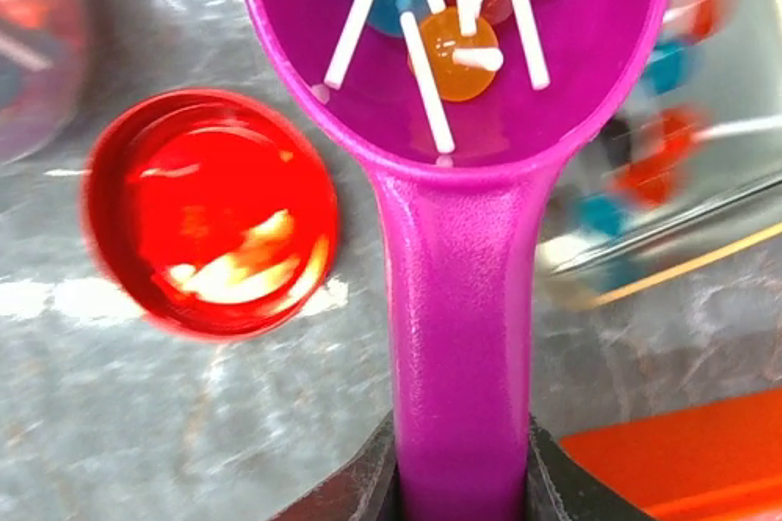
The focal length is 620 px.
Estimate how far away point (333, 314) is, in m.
0.183
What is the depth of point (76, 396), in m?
0.182
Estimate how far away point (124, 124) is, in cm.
15.5
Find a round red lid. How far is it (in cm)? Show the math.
Position in the image: (213, 214)
Edge pixels: (128, 294), (294, 128)
Apparent size = √((294 - 128)² + (294 - 128)²) = 235 px
Actual size ≈ 6.5 cm
Depth = focal length × actual size / apparent size = 620 × 6.5 / 235 = 17.1 cm
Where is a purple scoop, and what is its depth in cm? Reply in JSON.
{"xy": [455, 284], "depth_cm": 9.5}
